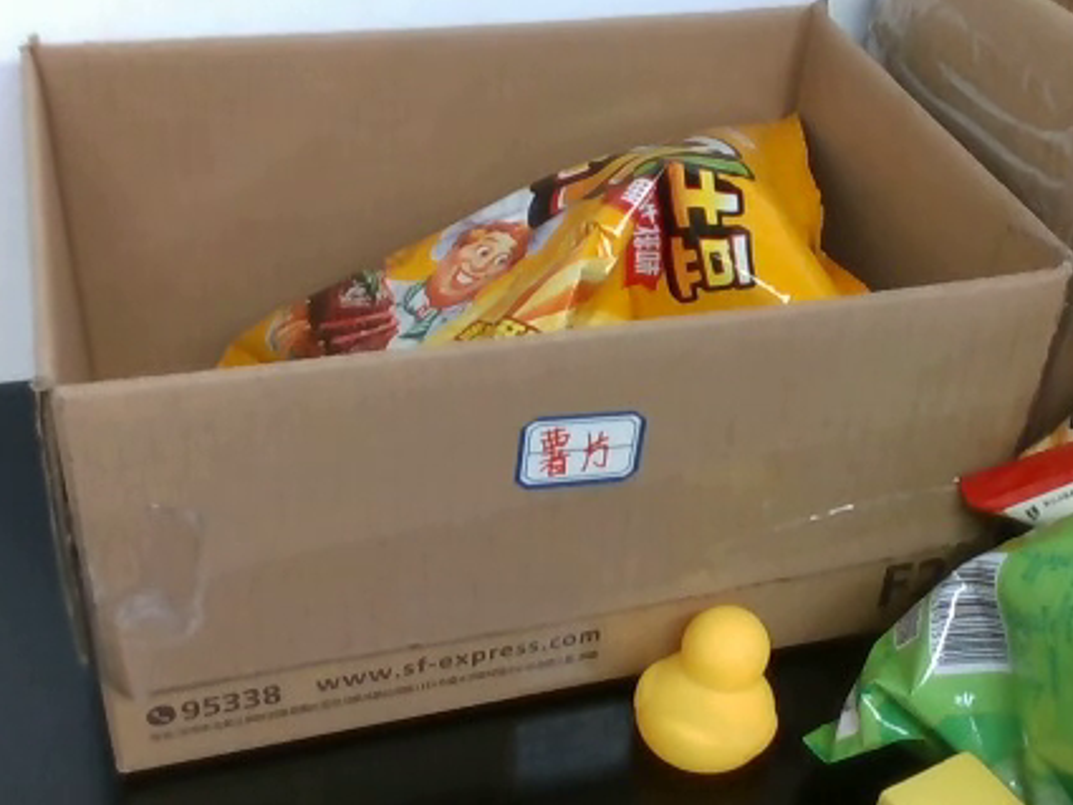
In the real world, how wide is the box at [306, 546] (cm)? roughly 30.8 centimeters
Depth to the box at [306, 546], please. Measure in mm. The depth is 446 millimeters.
